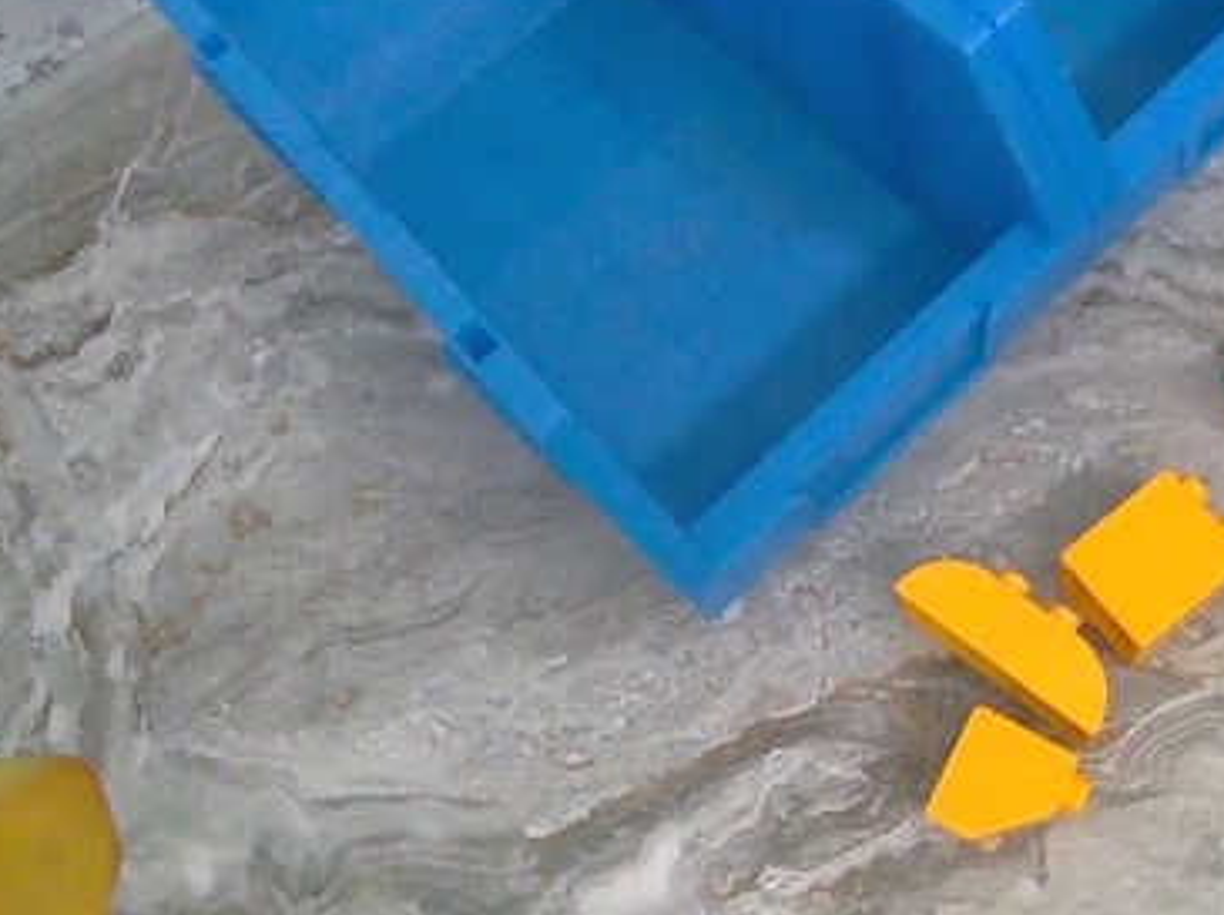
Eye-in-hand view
- Could you check which is nearer to the camera, the yellow brick at <1165, 554> or the blue tray at <752, 18>?
- the yellow brick
- In the real world, how wide is the yellow brick at <1165, 554>? (Unit: metres) Roughly is fine.
- 0.04 meters
- Say how far the blue tray at <752, 18> is from the yellow brick at <1165, 554>. (Unit: metres) Roughly is fine.
- 0.21 meters
